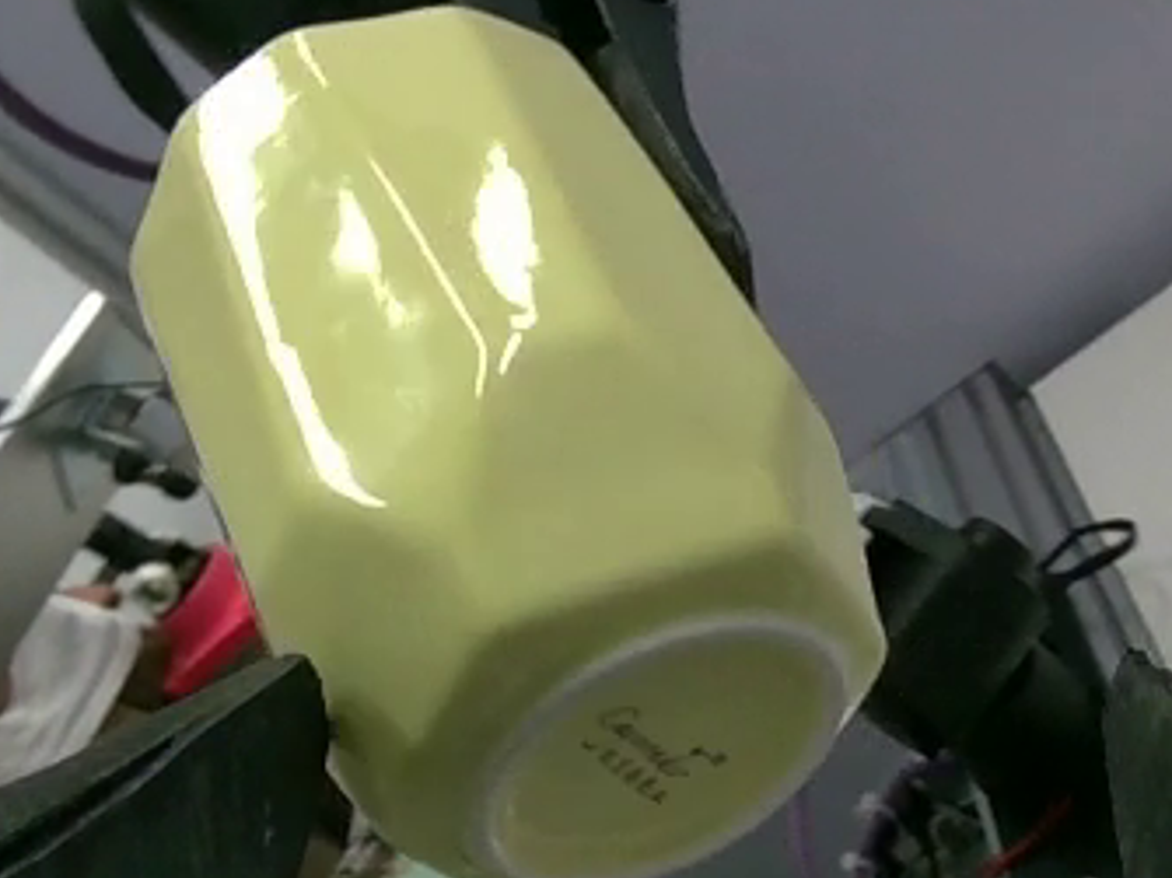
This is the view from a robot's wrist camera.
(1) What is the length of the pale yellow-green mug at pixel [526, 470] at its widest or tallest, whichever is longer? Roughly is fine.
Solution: around 13cm
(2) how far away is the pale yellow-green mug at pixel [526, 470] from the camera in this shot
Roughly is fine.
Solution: I'd say 14cm.
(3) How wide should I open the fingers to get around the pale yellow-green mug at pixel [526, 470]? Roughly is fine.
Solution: About 7cm.
